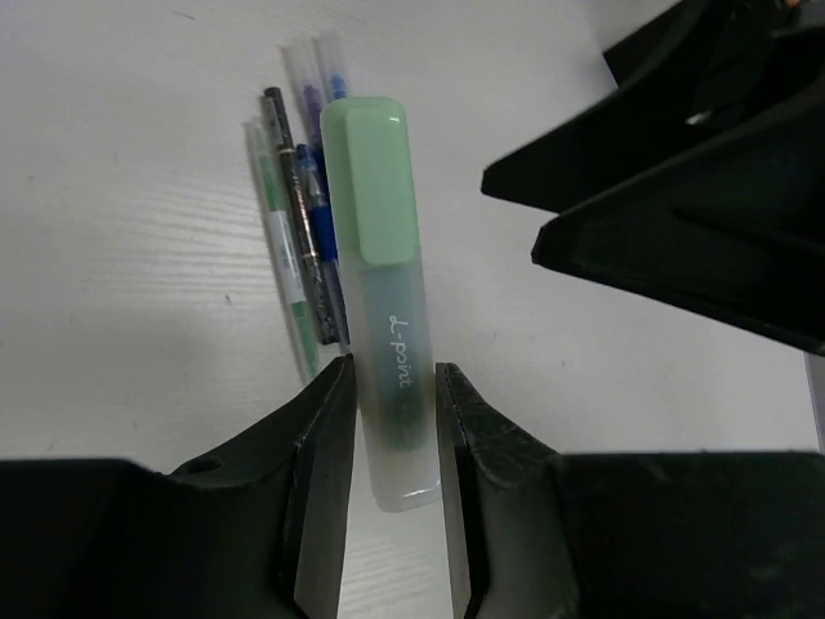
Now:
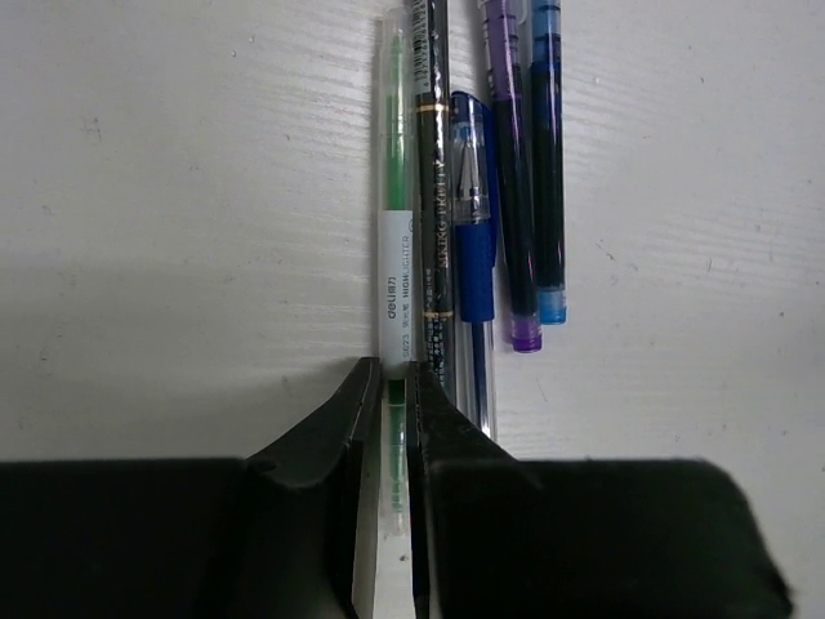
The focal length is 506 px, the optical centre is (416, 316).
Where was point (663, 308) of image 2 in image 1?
[435, 260]
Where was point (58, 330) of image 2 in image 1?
[85, 263]
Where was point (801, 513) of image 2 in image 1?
[554, 391]
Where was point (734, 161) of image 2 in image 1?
[453, 184]
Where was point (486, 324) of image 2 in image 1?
[335, 262]
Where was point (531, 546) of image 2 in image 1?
on the gripper
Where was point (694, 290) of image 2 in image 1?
[450, 251]
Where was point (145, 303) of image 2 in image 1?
[136, 249]
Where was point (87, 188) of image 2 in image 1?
[104, 186]
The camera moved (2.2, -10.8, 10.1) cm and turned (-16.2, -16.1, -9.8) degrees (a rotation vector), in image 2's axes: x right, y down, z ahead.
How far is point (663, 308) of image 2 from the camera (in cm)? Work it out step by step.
In image 1: (435, 260)
Lens distortion: small
With the camera's turn undone = (435, 260) rotated by (16.2, 16.1, 9.8) degrees = (615, 116)
Parallax in y = 116 - 308 = -192 px
Pixels from centre = 116 - 316 = -200 px
Depth = (focal length * move down - pixels from centre * move ahead) / parallax = (506 * (-10.8) - (-200) * 10.1) / (-192) = (-5464.8 - (-2020)) / (-192) = -3444.8 / (-192) = 17.9 cm
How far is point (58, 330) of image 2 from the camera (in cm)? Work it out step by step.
In image 1: (85, 263)
Lens distortion: small
With the camera's turn undone = (85, 263) rotated by (16.2, 16.1, 9.8) degrees = (267, 84)
Parallax in y = 84 - 330 = -246 px
Pixels from centre = 84 - 316 = -232 px
Depth = (focal length * move down - pixels from centre * move ahead) / parallax = (506 * (-10.8) - (-232) * 10.1) / (-246) = (-5464.8 - (-2343.2)) / (-246) = -3121.6 / (-246) = 12.7 cm
